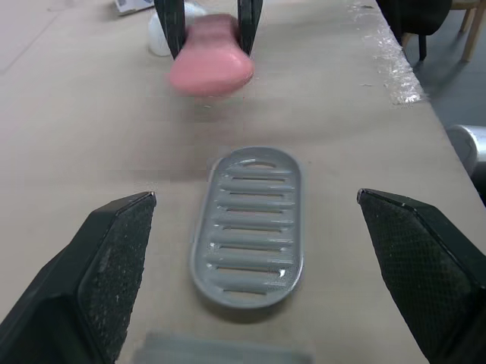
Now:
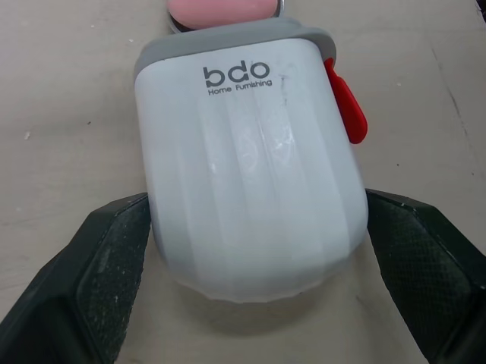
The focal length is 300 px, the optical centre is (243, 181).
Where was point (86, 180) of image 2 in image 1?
out of view
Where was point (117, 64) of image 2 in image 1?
hidden
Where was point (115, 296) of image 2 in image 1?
on the gripper
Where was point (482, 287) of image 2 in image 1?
on the gripper
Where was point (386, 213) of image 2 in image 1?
on the gripper
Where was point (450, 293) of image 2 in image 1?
on the gripper
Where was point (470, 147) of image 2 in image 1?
out of view
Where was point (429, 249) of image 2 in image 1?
on the gripper
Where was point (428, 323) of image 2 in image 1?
on the gripper
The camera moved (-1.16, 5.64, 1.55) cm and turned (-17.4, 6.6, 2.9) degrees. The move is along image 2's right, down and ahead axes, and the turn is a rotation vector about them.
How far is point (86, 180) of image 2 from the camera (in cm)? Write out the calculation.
Match in image 1: out of view, so can't triangulate
Depth ≈ 12.4 cm
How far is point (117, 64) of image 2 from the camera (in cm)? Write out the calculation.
Match in image 1: hidden, so can't triangulate
Depth ≈ 14.9 cm
